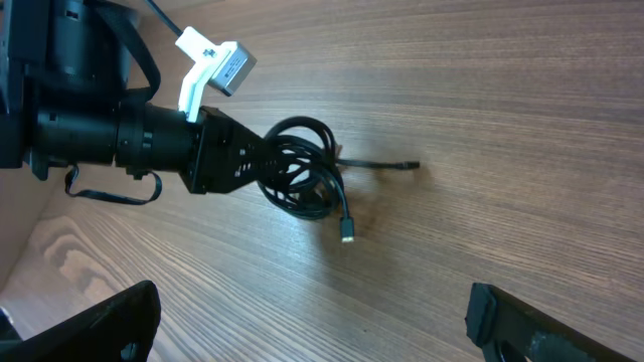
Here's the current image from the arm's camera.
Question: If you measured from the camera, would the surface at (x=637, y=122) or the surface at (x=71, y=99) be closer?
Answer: surface at (x=71, y=99)

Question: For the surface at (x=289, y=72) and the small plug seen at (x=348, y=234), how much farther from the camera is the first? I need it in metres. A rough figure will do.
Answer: 0.17

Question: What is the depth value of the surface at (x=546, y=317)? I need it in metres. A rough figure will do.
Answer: 0.07

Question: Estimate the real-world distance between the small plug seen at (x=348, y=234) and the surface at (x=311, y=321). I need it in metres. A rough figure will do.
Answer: 0.11

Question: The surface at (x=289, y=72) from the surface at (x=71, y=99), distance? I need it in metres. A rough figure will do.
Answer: 0.34

